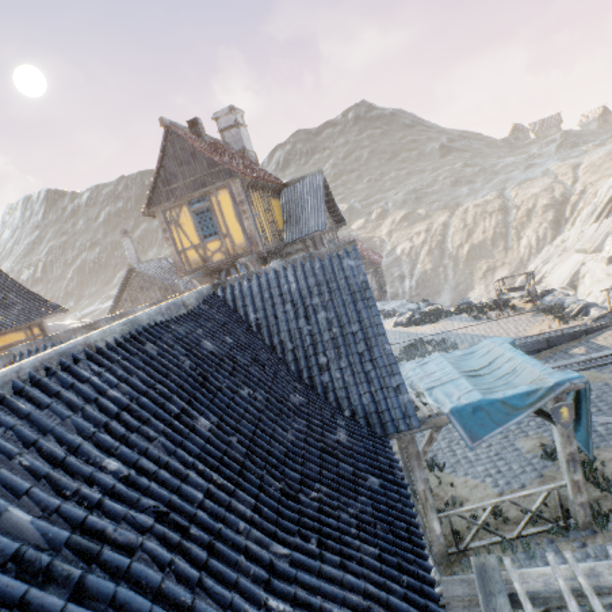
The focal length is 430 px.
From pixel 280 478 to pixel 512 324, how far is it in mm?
19698

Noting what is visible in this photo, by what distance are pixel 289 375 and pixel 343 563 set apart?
4056 millimetres

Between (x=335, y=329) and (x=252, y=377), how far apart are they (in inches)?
93.6

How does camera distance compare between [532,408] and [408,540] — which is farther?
[532,408]

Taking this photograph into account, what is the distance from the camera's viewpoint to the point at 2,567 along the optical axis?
79.3 inches

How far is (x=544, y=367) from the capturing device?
811cm

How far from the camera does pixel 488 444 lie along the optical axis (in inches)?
461

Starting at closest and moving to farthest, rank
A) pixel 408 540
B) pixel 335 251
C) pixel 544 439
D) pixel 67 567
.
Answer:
pixel 67 567 → pixel 408 540 → pixel 335 251 → pixel 544 439

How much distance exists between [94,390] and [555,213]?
6935 cm

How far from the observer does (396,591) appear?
3427 millimetres

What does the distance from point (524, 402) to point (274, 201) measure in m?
17.3

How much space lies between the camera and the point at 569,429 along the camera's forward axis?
7719 mm

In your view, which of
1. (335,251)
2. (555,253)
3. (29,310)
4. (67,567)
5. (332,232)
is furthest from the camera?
(555,253)

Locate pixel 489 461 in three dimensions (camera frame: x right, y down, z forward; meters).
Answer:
(4.73, 4.03, 10.99)

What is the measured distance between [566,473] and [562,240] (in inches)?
2132

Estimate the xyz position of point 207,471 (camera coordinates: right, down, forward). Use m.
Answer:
(-0.83, 1.41, 3.59)

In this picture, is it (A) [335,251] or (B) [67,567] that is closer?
(B) [67,567]

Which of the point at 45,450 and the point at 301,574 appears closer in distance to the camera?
the point at 45,450

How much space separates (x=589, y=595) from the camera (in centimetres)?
363

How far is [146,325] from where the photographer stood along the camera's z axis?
5.46 metres

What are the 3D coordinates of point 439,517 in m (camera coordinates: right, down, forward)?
(2.58, 4.12, 8.18)

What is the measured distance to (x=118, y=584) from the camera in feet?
7.37

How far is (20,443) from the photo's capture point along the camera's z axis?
272 centimetres
